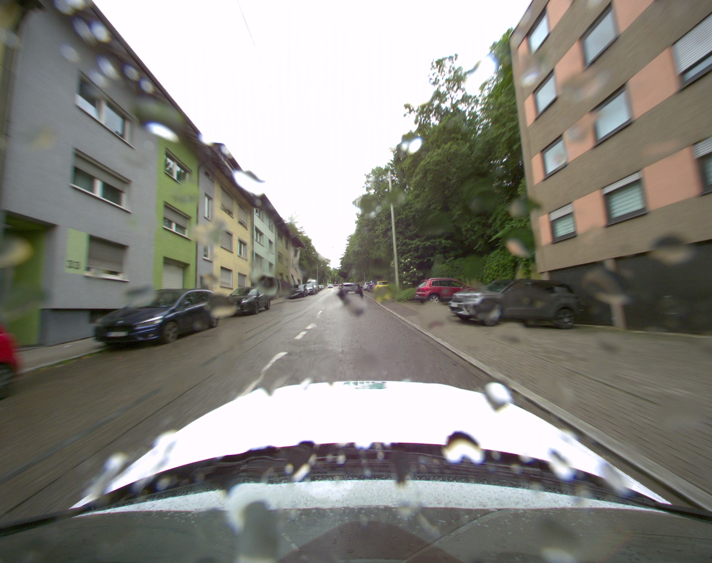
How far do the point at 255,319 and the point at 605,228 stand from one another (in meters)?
13.9

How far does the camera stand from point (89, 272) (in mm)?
9032

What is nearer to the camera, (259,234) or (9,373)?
(9,373)

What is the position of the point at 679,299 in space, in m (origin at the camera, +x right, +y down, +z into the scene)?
(8.13, 0.48, 6.81)

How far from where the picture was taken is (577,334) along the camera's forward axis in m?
7.55

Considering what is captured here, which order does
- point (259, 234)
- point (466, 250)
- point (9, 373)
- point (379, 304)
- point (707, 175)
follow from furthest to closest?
point (259, 234) > point (466, 250) > point (379, 304) > point (707, 175) > point (9, 373)

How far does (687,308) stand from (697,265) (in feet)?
3.54

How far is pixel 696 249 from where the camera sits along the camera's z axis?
6482 millimetres

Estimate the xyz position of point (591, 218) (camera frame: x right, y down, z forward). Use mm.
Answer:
(7862, -2077, 9084)

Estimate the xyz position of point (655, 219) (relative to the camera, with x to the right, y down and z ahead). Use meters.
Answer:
(8.00, -1.62, 7.24)

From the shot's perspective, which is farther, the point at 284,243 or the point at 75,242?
the point at 284,243

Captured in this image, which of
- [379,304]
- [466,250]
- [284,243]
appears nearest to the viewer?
[379,304]

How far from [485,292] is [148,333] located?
10.1 m

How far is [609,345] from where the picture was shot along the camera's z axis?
236 inches

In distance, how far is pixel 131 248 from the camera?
10.6m

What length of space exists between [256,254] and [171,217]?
12.7 meters

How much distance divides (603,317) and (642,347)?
3.72 meters

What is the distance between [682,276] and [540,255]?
4773mm

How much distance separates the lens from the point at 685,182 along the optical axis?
21.5ft

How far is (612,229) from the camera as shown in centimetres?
841

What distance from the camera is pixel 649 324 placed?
7501 millimetres

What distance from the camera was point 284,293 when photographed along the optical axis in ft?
120

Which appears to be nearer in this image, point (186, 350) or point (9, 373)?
point (9, 373)
